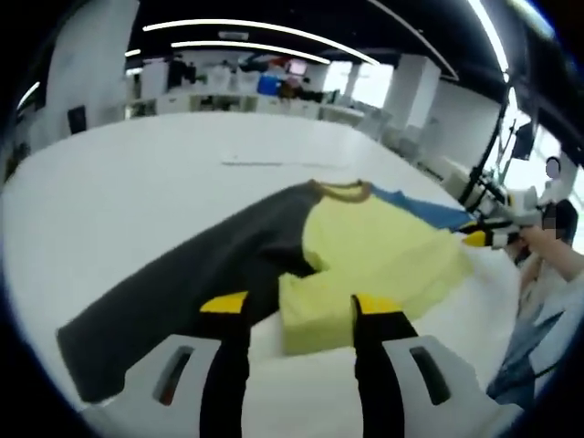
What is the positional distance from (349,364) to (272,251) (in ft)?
0.474

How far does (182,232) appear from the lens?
206mm

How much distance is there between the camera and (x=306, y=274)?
0.200 meters

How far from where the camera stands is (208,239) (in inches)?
8.15

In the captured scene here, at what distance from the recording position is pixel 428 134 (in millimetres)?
3654

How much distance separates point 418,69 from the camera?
2524 millimetres

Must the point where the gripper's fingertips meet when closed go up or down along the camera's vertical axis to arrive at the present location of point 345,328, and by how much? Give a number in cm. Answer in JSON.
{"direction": "down", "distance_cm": 5.2}

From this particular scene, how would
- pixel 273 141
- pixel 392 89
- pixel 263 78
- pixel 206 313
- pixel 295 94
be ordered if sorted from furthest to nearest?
pixel 392 89 → pixel 295 94 → pixel 263 78 → pixel 273 141 → pixel 206 313

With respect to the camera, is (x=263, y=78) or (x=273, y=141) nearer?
(x=273, y=141)

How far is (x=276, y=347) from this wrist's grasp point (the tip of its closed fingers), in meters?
0.064

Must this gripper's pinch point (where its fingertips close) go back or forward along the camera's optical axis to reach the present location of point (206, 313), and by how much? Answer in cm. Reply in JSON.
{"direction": "back", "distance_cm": 4.6}

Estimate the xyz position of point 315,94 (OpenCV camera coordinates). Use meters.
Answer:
(0.211, -1.591, 2.240)

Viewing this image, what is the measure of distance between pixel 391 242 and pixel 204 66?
6.405 m

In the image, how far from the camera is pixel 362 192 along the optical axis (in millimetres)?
384

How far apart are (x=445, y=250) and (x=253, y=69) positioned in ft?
19.935

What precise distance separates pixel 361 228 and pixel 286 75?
17.458 ft

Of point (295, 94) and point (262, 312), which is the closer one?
point (262, 312)

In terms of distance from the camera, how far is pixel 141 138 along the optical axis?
0.415 metres

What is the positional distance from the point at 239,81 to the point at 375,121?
1705 mm

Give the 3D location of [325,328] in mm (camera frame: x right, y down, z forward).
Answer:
(22, 97, 141)

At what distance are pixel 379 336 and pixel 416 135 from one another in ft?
12.382

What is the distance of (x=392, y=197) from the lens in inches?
15.84

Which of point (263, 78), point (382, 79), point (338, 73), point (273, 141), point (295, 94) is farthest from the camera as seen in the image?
point (338, 73)

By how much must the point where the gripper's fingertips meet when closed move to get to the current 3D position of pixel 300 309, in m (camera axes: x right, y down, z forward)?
(0.004, 0.028, 0.020)

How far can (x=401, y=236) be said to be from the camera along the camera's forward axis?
0.292 m

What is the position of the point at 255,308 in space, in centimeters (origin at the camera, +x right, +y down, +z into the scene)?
(-3.9, 8.6, 15.8)

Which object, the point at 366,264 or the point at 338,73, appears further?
the point at 338,73
